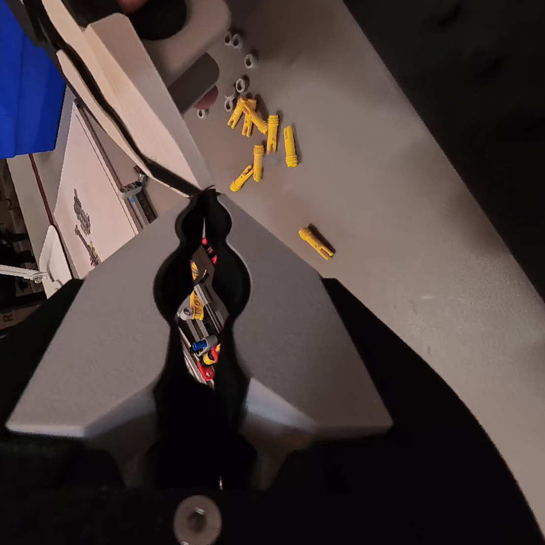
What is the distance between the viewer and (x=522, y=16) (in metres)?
0.12

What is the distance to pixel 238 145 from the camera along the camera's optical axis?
235mm

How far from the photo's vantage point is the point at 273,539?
5.1 cm

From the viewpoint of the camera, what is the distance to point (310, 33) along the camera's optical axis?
0.610 ft

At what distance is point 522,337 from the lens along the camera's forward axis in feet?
0.52

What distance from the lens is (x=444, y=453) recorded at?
0.226 feet

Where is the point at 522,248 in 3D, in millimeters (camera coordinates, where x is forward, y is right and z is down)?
(137, 74, -8)

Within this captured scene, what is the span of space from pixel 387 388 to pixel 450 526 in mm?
22

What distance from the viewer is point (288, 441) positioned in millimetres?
70

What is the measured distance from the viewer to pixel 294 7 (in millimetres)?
189

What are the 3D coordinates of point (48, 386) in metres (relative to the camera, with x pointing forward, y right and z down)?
(0.066, -0.041, 0.020)

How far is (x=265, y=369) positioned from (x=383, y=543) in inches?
1.23

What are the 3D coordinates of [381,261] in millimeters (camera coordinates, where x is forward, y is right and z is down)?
(189, 45, -6)

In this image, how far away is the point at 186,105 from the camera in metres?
0.16
